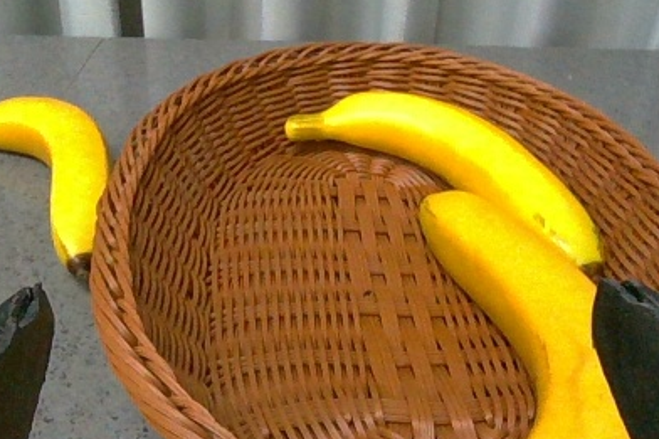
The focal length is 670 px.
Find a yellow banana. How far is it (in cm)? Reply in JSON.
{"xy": [436, 133], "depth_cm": 38.6}
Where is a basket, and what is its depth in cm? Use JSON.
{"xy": [286, 330], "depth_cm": 29.5}
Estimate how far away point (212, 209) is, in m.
0.37
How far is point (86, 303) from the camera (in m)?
0.33
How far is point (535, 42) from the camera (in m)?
0.65
